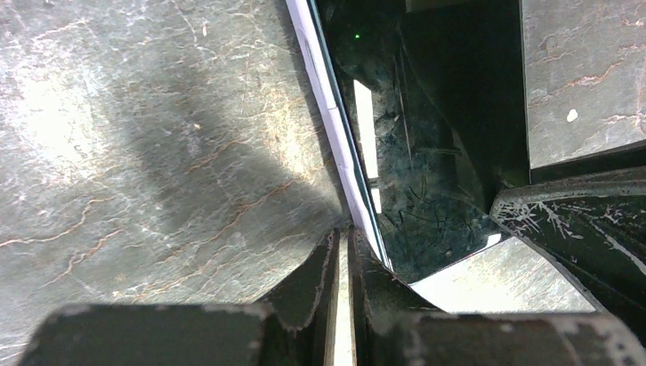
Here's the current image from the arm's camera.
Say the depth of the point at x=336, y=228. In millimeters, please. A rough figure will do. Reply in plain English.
Roughly 152 millimetres.
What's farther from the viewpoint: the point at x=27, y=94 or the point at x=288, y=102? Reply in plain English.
The point at x=288, y=102 sits farther back.
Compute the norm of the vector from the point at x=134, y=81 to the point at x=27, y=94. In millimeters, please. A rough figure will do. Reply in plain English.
About 25 millimetres apart.
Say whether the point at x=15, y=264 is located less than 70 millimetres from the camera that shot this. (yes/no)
no
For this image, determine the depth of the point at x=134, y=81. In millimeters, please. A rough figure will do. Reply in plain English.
The depth is 111 millimetres.
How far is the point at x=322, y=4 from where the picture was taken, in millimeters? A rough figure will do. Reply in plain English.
That's 117 millimetres.
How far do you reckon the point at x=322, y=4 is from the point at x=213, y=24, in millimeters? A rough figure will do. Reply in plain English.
approx 33 millimetres
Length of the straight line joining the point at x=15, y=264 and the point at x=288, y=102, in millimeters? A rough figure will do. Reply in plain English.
Estimated: 93 millimetres.
